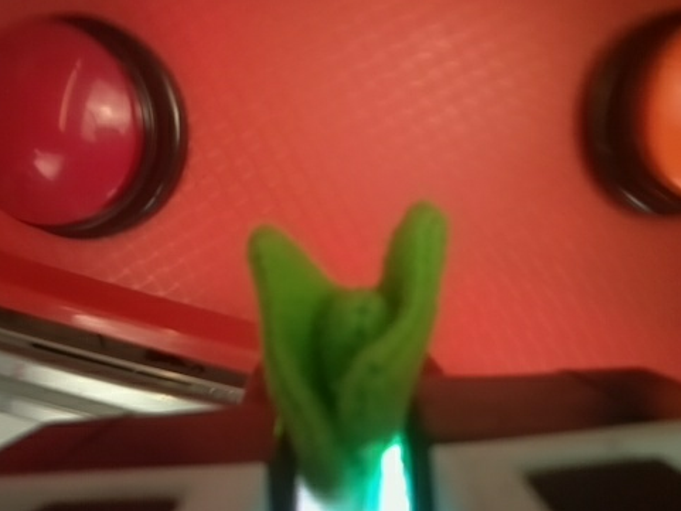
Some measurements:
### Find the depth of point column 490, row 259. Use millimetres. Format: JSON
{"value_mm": 201}

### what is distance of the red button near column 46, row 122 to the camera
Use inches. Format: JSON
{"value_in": 6.1}

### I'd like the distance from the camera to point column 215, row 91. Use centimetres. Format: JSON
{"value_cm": 18.4}

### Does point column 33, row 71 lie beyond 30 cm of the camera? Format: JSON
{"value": false}

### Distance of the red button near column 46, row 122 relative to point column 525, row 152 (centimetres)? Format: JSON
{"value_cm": 18.0}

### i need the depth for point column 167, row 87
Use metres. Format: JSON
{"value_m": 0.173}

